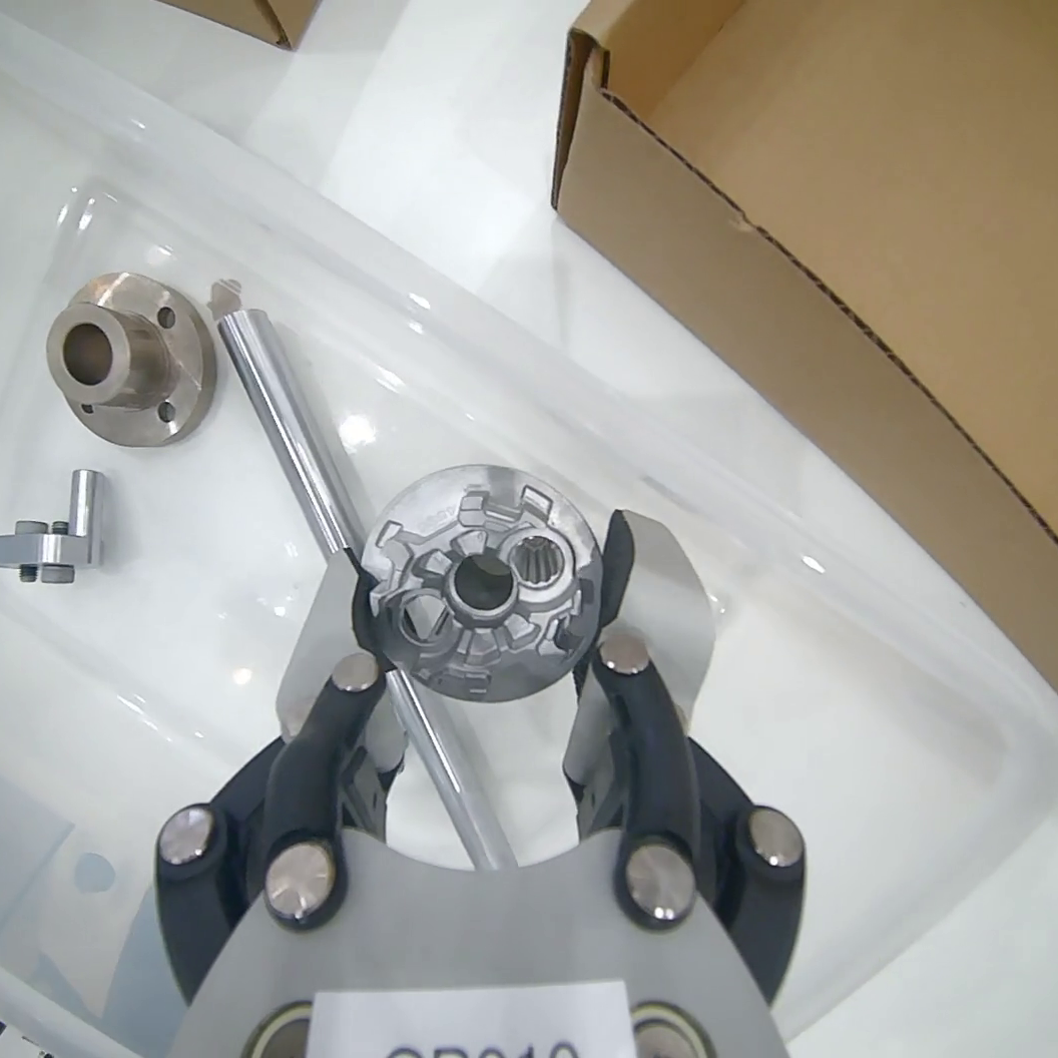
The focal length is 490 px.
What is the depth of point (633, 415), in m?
0.159
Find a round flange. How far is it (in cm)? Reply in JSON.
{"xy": [128, 351], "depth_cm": 14.3}
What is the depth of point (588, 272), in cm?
15.3
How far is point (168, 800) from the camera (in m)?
0.199
